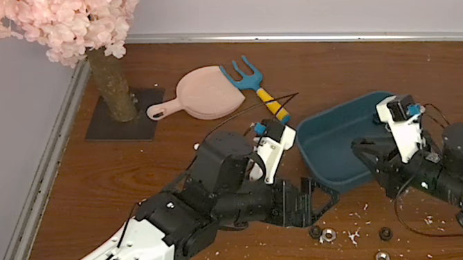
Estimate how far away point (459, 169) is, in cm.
63.7
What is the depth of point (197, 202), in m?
0.62
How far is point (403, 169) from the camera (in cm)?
72.4
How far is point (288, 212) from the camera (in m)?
0.68
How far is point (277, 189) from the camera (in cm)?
69.3
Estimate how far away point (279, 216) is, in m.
0.69
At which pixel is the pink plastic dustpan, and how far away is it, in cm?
(203, 93), 113.5 cm
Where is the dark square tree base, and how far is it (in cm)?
(142, 126), 107.3 cm
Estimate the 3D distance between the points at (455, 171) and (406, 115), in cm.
10.0
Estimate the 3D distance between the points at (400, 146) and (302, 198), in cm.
16.0
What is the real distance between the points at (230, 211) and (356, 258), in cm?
33.0
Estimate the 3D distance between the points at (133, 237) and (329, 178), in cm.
44.0
